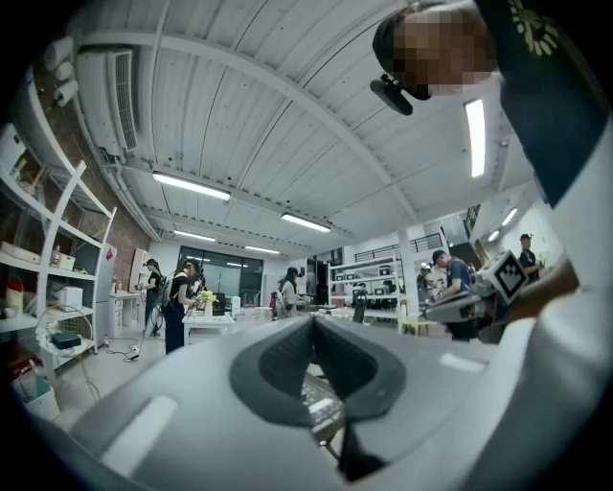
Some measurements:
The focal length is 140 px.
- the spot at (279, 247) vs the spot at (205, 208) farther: the spot at (279, 247)
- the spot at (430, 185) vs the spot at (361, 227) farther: the spot at (361, 227)
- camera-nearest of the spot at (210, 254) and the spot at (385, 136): the spot at (385, 136)
